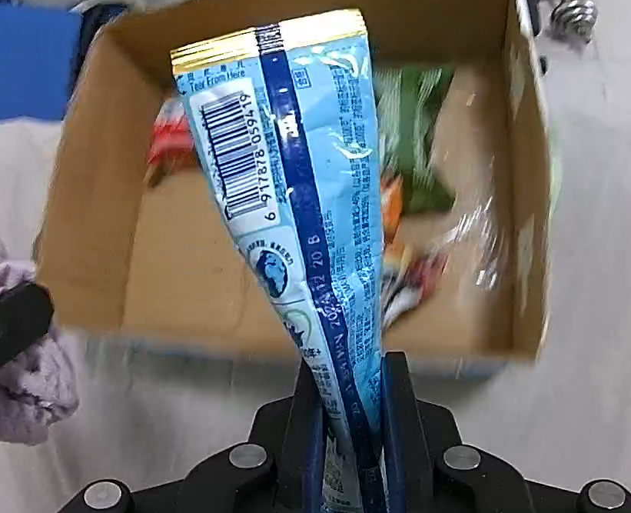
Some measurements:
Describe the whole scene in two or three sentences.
A black gripper holds a long, shiny blue packet with a gold top edge above an open cardboard box. Inside the box are several other colourful wrapped items, including green and red ones. A purple cloth lies at the left, and a blue object is in the top left corner.
Between the spot at pixel <259, 51> and the spot at pixel <66, 300>, which is at greater depth?
The spot at pixel <66, 300>.
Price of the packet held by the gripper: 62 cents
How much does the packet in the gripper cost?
62 cents
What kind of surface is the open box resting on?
A pale, whitish surface
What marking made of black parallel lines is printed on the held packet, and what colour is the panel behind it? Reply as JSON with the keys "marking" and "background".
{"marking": "barcode", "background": "white"}
